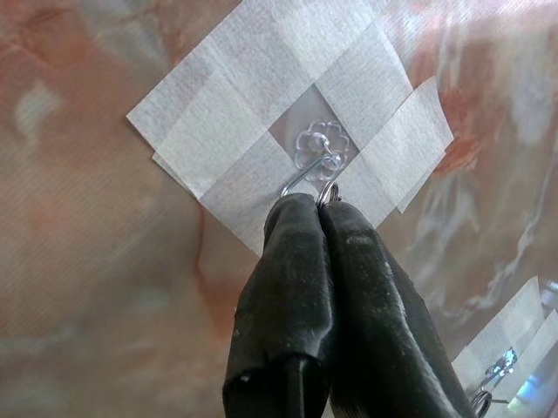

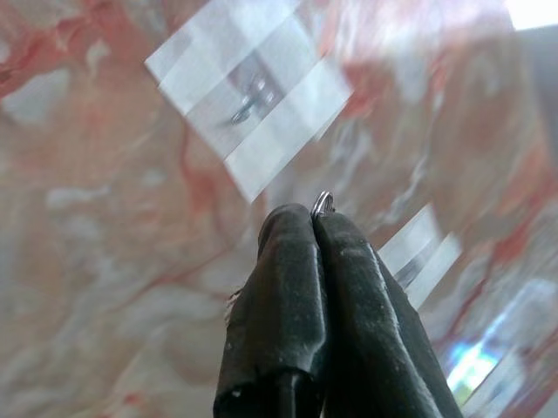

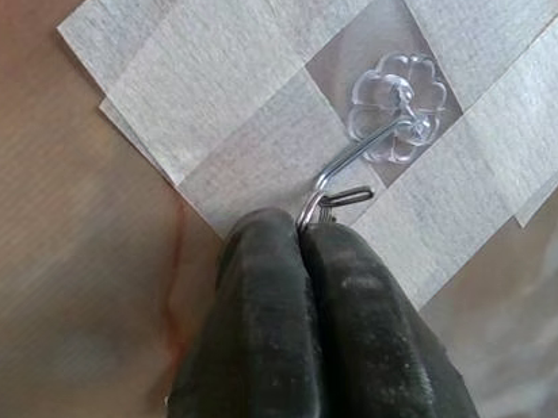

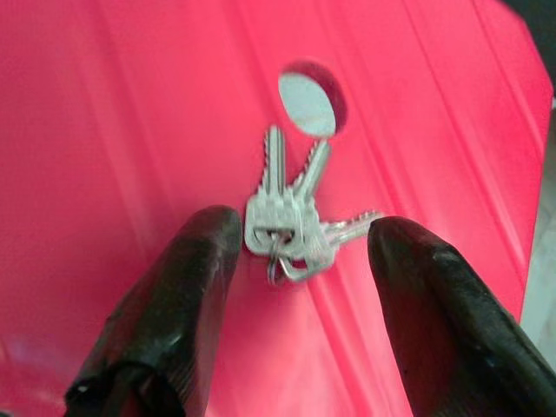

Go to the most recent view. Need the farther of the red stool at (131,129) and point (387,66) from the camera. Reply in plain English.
Point (387,66) is deeper.

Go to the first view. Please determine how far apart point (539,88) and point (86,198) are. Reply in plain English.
About 8.6 inches, straight-line.

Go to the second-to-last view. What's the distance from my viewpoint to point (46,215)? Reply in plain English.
Point (46,215) sits about 3.7 inches away.

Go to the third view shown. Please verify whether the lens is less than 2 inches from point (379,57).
No.

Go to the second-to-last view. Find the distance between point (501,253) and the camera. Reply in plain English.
5.8 inches or so.

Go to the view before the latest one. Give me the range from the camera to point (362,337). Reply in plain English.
About 2.4 inches from the camera.

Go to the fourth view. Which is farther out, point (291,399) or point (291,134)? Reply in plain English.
Point (291,134) is the farther one.

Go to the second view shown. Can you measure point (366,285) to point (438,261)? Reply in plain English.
Approximately 12.3 inches.

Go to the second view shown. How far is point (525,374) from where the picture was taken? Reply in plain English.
19.0 inches.

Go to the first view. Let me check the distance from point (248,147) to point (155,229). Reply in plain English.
Somewhere around 1.7 inches.

